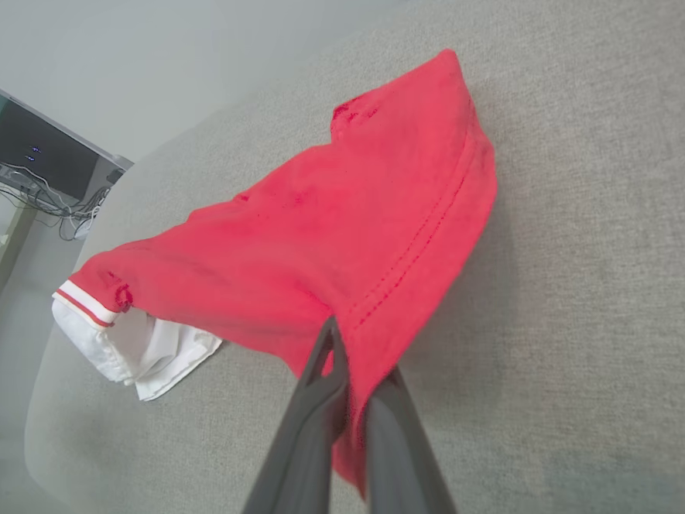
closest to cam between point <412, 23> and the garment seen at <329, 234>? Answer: The garment seen at <329, 234> is closer to the camera.
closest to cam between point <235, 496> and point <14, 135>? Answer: Point <235, 496> is closer to the camera.
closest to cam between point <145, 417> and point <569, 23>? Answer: Point <569, 23> is closer to the camera.
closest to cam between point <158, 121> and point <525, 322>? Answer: Point <525, 322> is closer to the camera.
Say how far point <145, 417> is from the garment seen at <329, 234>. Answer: 24.9 centimetres or so.
